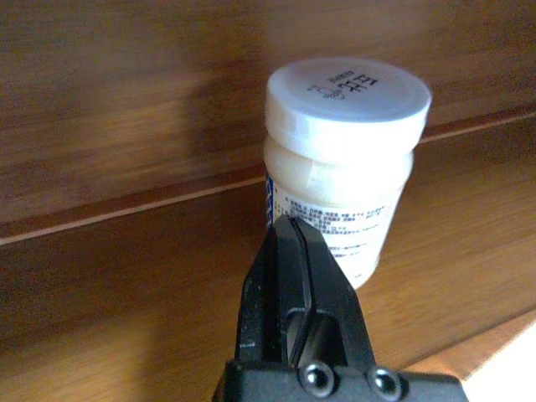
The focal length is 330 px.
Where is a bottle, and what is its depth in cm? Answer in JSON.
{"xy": [347, 116], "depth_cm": 10.5}
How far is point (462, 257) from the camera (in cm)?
19.1
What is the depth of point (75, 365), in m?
0.146
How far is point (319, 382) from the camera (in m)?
0.058
